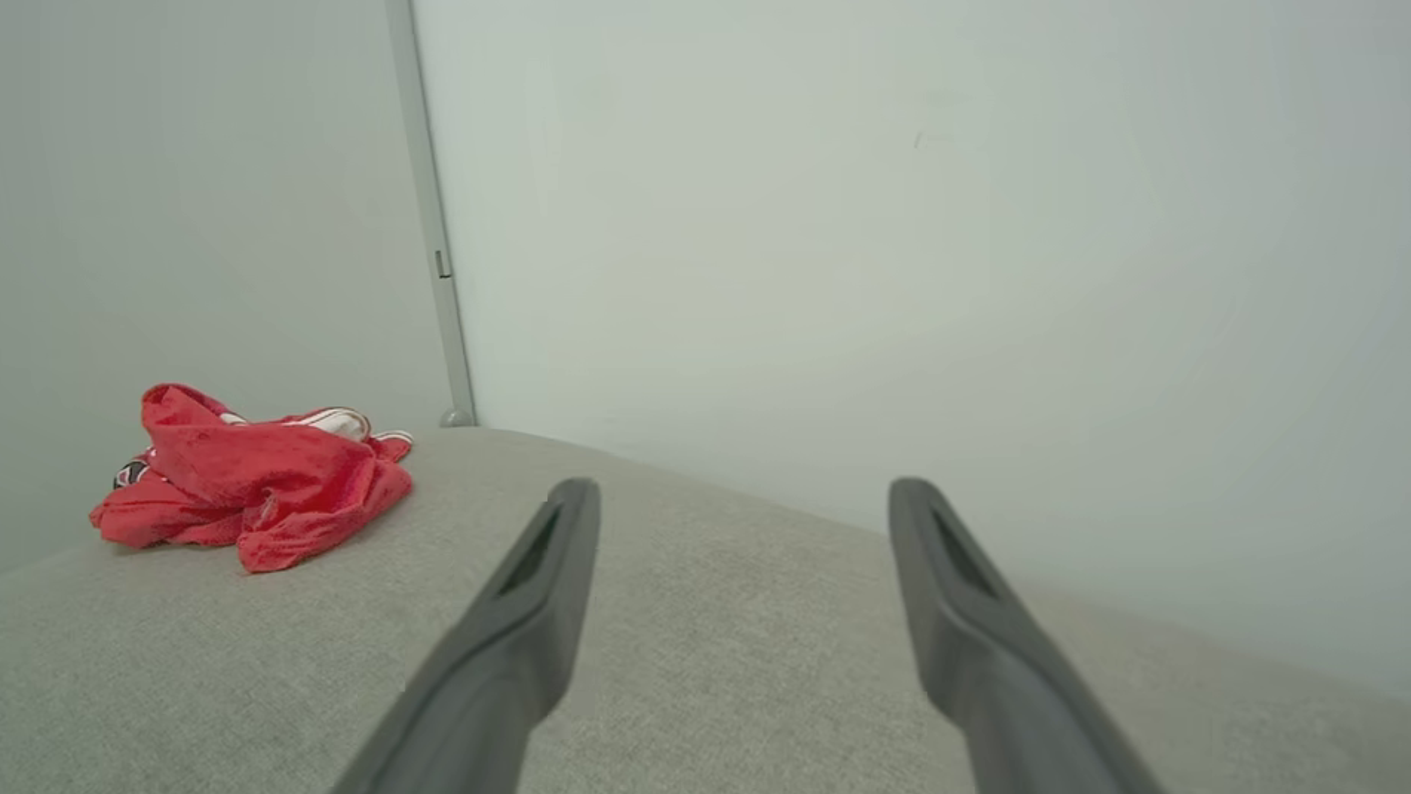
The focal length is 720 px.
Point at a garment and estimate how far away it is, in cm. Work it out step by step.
Position in the image: (266, 486)
Edge pixels: (242, 563), (262, 422)
Size in the image = √((262 - 242)² + (563 - 422)²) = 142 px
Real size ≈ 8.7 cm
Distance from the camera = focal length × real size / size in the image = 720 × 8.7 / 142 = 44.1 cm
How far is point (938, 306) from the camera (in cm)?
61.0
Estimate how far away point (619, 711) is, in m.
0.31
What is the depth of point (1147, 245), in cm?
50.7
